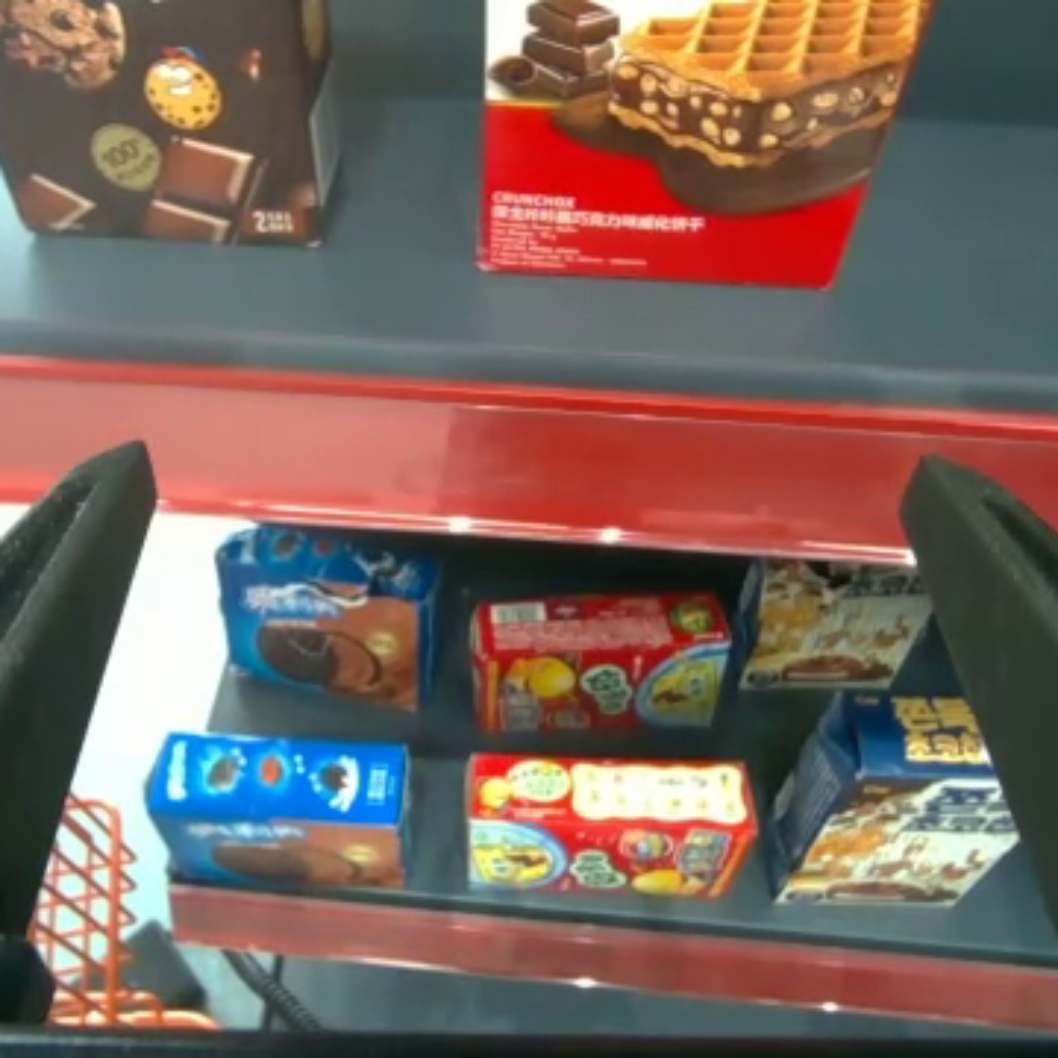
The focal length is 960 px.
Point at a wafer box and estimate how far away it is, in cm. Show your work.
Position in the image: (689, 116)
Endpoints: (486, 134), (879, 144)
Span in the image = √((879 - 486)² + (144 - 134)²) = 393 px
Physical span ≈ 9.1 cm
Depth = focal length · physical span / span in the image = 960 · 9.1 / 393 = 22.2 cm
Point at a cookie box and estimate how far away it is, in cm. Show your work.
Position in the image: (583, 824)
Endpoints: (470, 822), (752, 830)
Span in the image = √((752 - 470)² + (830 - 822)²) = 282 px
Physical span ≈ 14.6 cm
Depth = focal length · physical span / span in the image = 960 · 14.6 / 282 = 49.7 cm
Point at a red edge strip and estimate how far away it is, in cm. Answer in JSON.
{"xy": [310, 927], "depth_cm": 54.4}
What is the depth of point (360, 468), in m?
0.251
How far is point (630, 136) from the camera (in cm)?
22.4
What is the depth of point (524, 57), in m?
0.213
